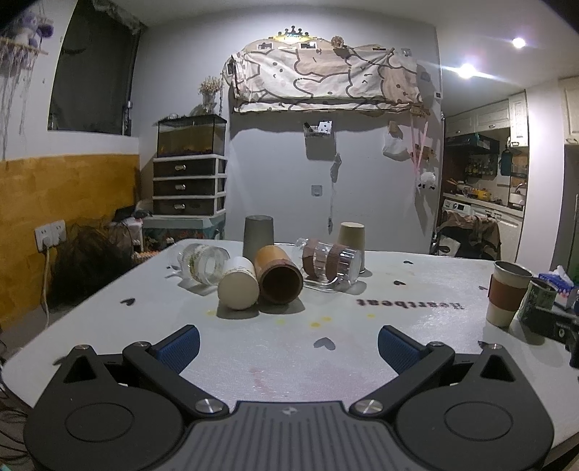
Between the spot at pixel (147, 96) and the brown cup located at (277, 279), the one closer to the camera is the brown cup located at (277, 279).
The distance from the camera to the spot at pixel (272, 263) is 16.6 in.
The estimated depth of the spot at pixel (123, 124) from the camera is 46.5 in.
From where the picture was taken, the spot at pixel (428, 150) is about 45.5 in away.
